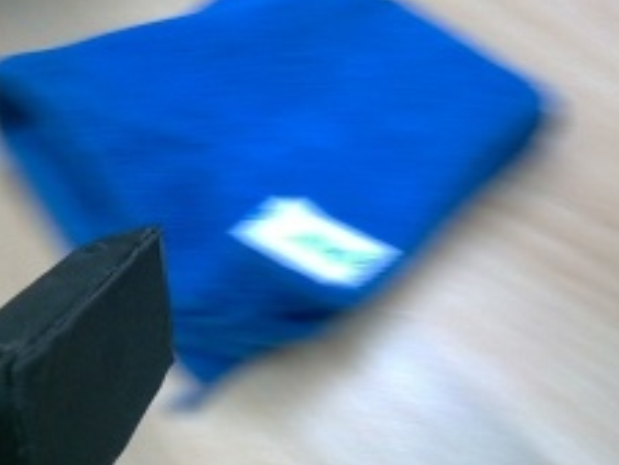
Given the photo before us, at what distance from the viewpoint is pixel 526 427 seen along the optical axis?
149 millimetres

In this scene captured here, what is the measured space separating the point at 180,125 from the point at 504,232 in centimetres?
11.6

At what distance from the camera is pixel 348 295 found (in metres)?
0.166

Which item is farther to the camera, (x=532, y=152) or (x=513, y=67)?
(x=513, y=67)

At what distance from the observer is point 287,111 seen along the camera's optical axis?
211 millimetres

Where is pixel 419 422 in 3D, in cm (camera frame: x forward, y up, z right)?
(15.4, -4.9, 2.9)

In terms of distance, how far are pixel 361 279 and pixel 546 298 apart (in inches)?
2.16

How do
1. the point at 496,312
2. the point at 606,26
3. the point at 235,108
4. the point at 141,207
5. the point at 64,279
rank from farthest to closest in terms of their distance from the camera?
the point at 606,26, the point at 235,108, the point at 141,207, the point at 496,312, the point at 64,279

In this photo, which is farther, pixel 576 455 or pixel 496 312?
pixel 496 312

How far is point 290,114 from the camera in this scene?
0.210 metres

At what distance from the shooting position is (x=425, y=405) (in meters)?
0.157

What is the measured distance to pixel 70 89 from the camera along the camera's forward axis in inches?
8.89

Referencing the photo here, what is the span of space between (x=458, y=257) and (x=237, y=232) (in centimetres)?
6.7

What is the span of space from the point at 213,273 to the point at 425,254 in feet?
0.209

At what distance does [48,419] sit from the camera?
2.65 inches

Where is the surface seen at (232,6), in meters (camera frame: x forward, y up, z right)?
(0.249, 0.093, -0.031)

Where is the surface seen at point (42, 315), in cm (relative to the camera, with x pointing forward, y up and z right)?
(7.2, -0.9, -3.0)

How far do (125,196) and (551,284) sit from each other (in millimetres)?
135

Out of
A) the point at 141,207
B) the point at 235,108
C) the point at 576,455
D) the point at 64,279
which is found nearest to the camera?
the point at 64,279

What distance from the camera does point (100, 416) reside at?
3.08 inches

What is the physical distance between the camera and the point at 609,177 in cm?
19.1

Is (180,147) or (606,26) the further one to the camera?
(606,26)

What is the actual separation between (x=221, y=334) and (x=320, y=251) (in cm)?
3.6
